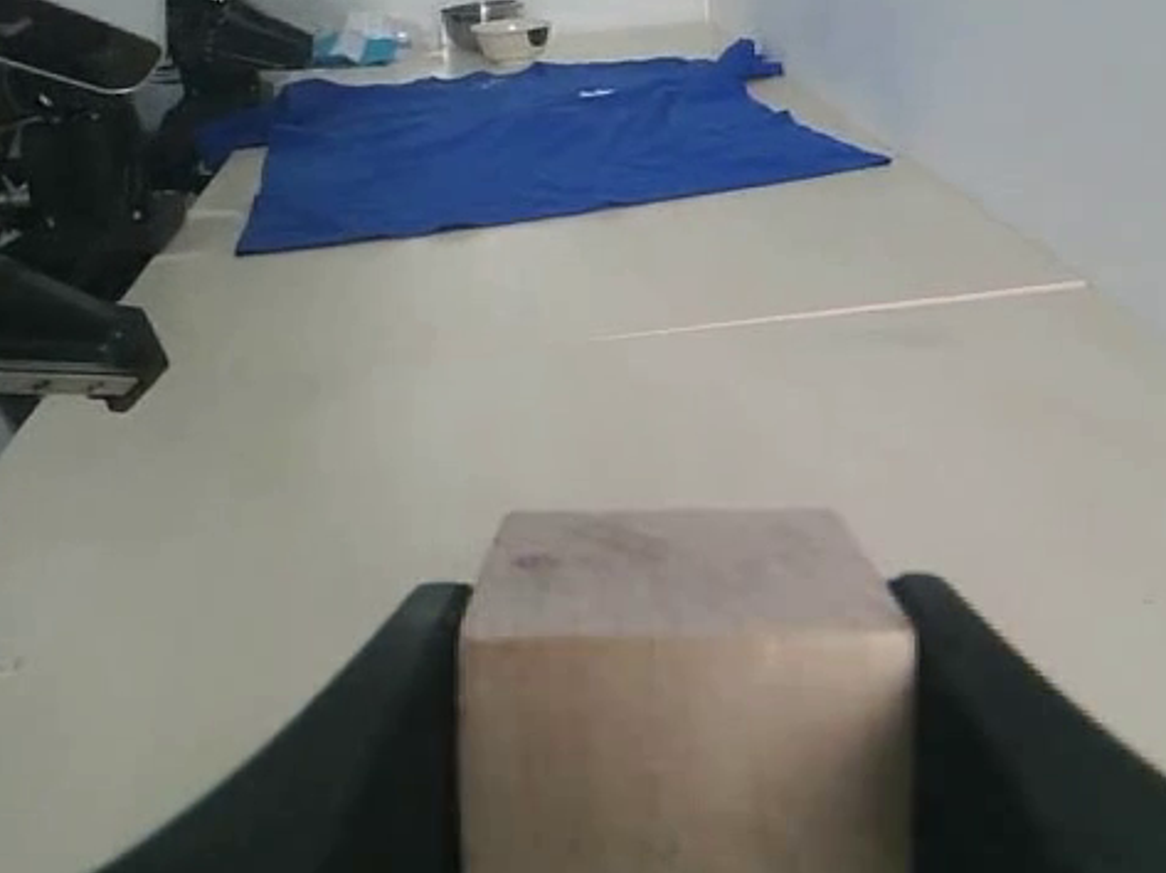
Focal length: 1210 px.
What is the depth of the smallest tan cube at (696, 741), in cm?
10.0
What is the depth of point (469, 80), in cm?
144.1
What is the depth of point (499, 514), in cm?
57.9
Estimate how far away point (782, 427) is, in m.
0.631
